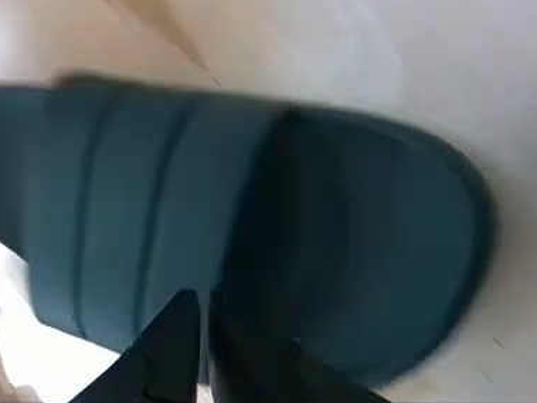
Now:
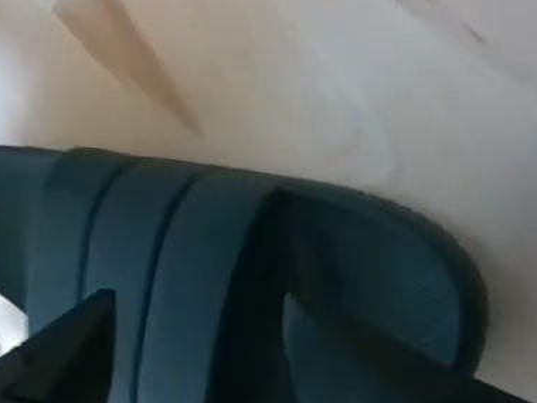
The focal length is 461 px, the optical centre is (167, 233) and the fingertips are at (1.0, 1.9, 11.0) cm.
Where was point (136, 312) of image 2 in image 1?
[138, 244]
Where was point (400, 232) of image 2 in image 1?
[413, 145]
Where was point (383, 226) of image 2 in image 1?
[395, 140]
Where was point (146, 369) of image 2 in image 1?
[151, 301]
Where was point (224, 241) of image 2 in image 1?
[230, 166]
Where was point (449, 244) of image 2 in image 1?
[463, 158]
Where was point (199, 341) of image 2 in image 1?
[204, 269]
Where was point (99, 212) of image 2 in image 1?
[98, 147]
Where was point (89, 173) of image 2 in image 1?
[83, 108]
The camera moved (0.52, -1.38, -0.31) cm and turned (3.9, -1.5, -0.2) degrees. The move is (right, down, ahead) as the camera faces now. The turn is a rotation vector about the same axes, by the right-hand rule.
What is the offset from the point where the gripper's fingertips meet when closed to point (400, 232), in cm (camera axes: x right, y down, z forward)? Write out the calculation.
In image 1: (413, 145)
Lens distortion: small
Corrected for the turn = (413, 145) rotated by (-3.9, 1.5, 0.2) degrees = (426, 177)
Shift in y = 177 - 232 = -55 px
Pixels from centre = 177 - 233 = -56 px
Depth = (focal length · move down - pixels from centre · move ahead) / shift = (461 · (-1.38) - (-56) · (-0.31)) / (-55) = (-636.18 - 17.36) / (-55) = -653.54 / (-55) = 11.9 cm
Right of the camera = (x - centre x) · depth / focal length = (400 - 167) · 11.9 / 461 = 6.0 cm
Down from the camera = (y - centre y) · depth / focal length = (232 - 233) · 11.9 / 461 = 0.0 cm
From the fingertips = (right, down, depth) - fingertips = (6.0, 0.0, 11.9) - (1.0, 1.9, 11.0) = (5.0, -1.9, 0.9) cm
Between the fingers? no
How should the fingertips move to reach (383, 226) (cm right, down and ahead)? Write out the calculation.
In image 1: (395, 140)
Lens distortion: small
Corrected for the turn = (395, 140) rotated by (-3.9, 1.5, 0.2) degrees = (408, 172)
Shift in y = 172 - 226 = -54 px
Pixels from centre = 172 - 233 = -61 px
Depth = (focal length · move down - pixels from centre · move ahead) / shift = (461 · (-1.38) - (-61) · (-0.31)) / (-54) = (-636.18 - 18.91) / (-54) = -655.09 / (-54) = 12.1 cm
Right of the camera = (x - centre x) · depth / focal length = (383 - 167) · 12.1 / 461 = 5.7 cm
Down from the camera = (y - centre y) · depth / focal length = (226 - 233) · 12.1 / 461 = -0.2 cm
From the fingertips = (right, down, depth) - fingertips = (5.7, -0.2, 12.1) - (1.0, 1.9, 11.0) = (4.7, -2.1, 1.1) cm
Between the fingers? no
